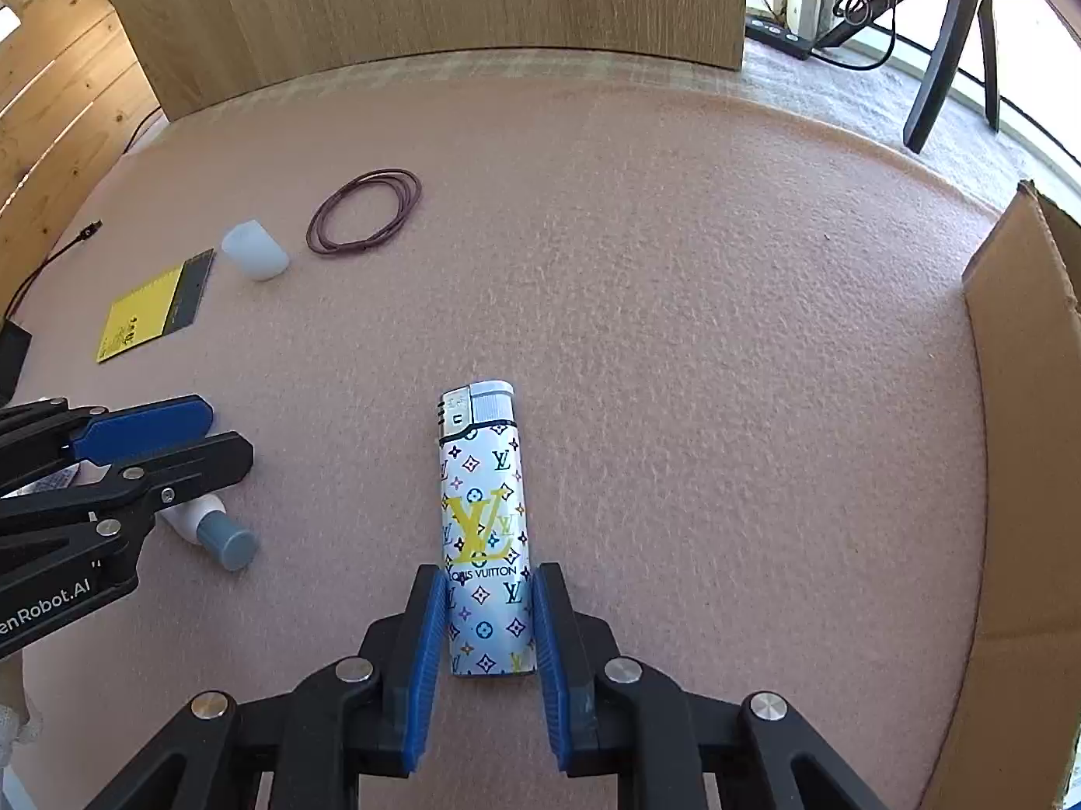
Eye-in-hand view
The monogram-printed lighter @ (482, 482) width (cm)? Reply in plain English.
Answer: The monogram-printed lighter @ (482, 482) has a width of 2.2 centimeters.
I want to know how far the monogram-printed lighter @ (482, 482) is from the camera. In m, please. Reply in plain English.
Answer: The monogram-printed lighter @ (482, 482) sits 0.128 meters from the camera.
